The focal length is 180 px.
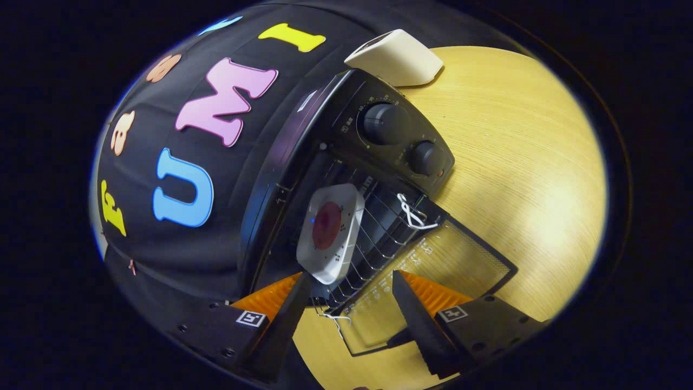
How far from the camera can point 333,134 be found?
0.384 feet

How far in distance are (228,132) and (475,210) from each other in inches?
28.71

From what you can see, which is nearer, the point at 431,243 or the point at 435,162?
the point at 435,162

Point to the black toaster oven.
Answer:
[346, 178]

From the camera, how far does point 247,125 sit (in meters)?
0.503

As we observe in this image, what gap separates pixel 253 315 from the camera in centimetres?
6.5

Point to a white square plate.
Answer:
(332, 233)

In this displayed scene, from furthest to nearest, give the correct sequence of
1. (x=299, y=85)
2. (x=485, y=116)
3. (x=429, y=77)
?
(x=299, y=85)
(x=429, y=77)
(x=485, y=116)

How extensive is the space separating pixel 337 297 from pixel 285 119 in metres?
0.656

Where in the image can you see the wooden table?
[530,178]

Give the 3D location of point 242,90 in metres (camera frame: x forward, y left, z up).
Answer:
(0.424, 0.395, 0.465)

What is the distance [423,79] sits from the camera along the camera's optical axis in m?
0.277

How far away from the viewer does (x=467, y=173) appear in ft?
0.672

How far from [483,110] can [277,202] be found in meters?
0.324

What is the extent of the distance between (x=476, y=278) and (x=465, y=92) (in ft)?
1.152

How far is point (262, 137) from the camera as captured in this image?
0.551 meters

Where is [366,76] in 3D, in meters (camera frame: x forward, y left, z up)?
(0.101, -0.011, 0.108)

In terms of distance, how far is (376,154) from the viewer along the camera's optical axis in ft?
0.458

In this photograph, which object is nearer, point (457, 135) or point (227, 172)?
point (457, 135)

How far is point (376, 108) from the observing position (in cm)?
11.4
